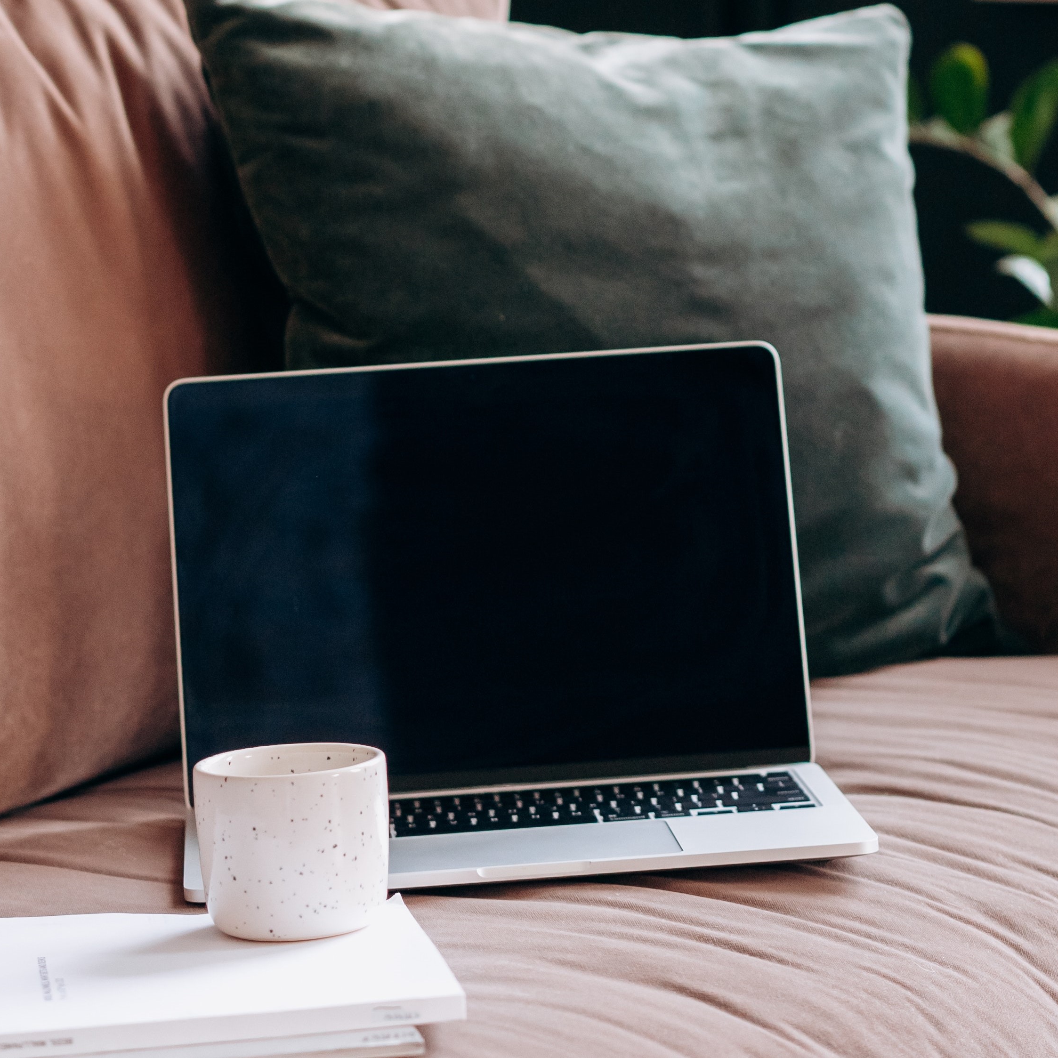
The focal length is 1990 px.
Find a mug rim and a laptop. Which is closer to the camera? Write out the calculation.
Mug rim: pixel (291, 748), depth ≈ 80.6 cm
Laptop: pixel (510, 603), depth ≈ 102.8 cm
Depths: 80.6 < 102.8
Answer: mug rim
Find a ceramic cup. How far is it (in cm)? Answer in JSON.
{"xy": [293, 838], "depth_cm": 75.8}
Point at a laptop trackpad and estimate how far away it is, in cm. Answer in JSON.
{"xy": [532, 846], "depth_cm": 91.2}
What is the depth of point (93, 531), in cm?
105.3
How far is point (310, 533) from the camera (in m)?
1.02
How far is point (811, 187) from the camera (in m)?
1.19
